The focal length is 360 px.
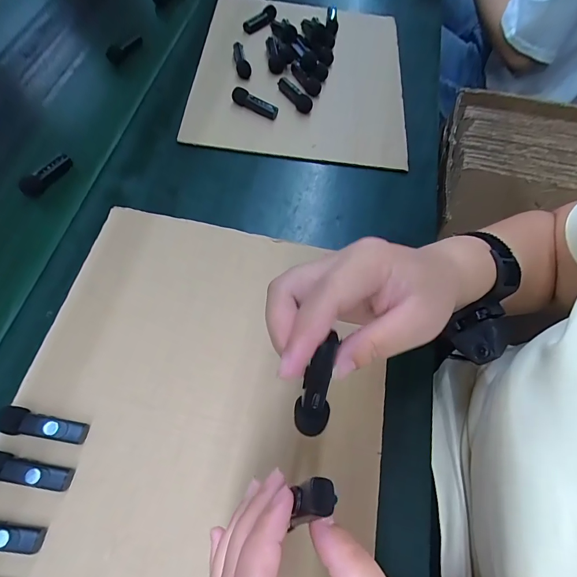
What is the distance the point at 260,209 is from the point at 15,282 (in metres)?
0.27

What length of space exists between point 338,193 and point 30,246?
35.7 cm

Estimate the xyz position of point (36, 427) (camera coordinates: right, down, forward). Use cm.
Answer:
(-18.8, 10.4, 26.7)

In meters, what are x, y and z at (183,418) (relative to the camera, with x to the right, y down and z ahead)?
(-0.086, 0.107, 0.294)

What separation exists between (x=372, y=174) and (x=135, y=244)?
0.981 ft

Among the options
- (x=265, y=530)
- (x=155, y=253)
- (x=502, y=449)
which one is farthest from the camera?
(x=155, y=253)

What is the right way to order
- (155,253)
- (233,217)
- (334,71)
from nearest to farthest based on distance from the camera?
(155,253)
(233,217)
(334,71)

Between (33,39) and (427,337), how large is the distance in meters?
0.72

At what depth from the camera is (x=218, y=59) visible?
1.694ft

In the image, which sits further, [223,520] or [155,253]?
[155,253]

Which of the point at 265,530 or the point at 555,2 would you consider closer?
the point at 265,530

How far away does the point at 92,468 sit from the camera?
0.885 feet

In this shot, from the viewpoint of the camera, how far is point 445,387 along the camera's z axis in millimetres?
358

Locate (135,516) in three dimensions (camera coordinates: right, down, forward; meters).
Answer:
(-0.112, 0.166, 0.259)

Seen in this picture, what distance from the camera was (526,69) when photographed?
0.68 m

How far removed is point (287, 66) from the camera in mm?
540

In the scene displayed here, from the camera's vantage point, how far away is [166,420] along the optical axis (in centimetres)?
29.2

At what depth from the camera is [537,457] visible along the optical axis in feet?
0.70

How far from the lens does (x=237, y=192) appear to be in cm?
43.1

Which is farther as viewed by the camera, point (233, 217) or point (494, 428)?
point (233, 217)

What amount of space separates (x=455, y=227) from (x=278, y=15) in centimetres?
46.7

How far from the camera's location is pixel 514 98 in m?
0.67

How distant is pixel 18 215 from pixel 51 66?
0.29 meters
